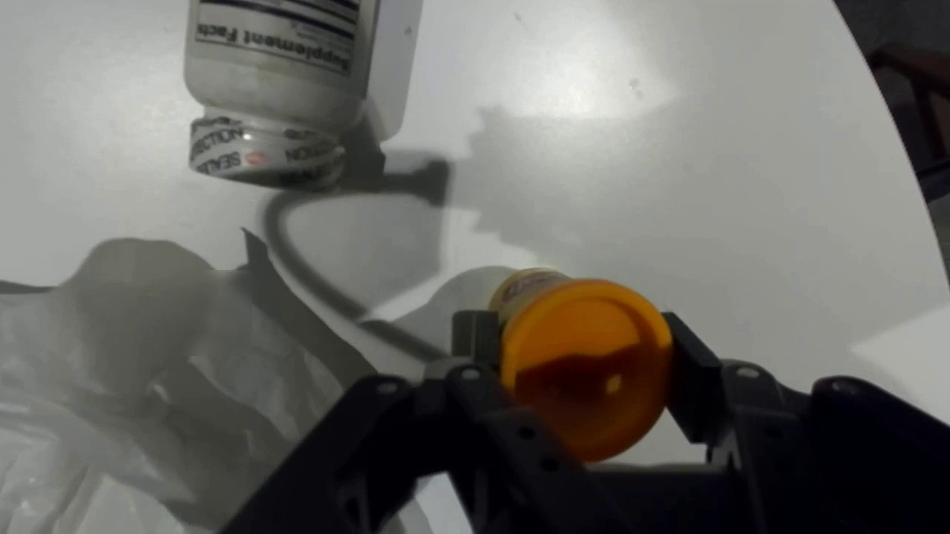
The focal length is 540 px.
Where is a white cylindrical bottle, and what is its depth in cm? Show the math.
Pixel: (278, 53)
Edge pixels: (191, 93), (365, 93)
Size in pixels = 365 - 191 = 174 px
Actual size ≈ 4.4 cm
Depth = focal length × actual size / size in pixels = 540 × 4.4 / 174 = 13.7 cm
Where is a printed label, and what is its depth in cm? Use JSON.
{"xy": [298, 30], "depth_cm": 13.2}
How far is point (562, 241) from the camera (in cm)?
20.1
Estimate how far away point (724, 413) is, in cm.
10.9
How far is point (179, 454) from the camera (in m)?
0.132
